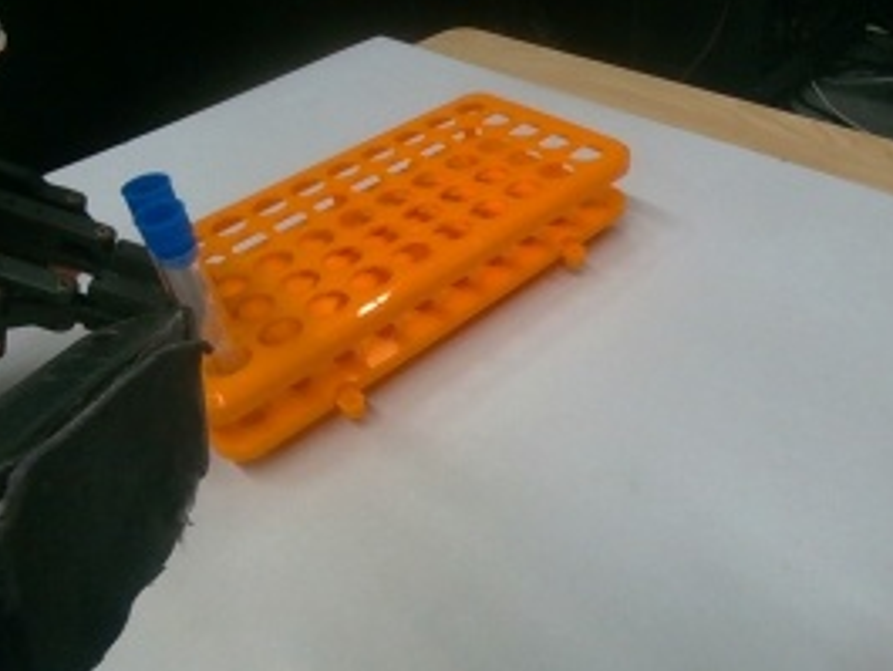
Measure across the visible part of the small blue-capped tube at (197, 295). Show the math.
Physical size ≈ 7.6 cm
Edge pixels: (141, 176), (231, 368)
Size in the image = √((231 − 141)² + (368 − 176)²) = 212 px
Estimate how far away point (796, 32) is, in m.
1.74
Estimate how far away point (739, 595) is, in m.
0.23
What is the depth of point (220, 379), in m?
0.27
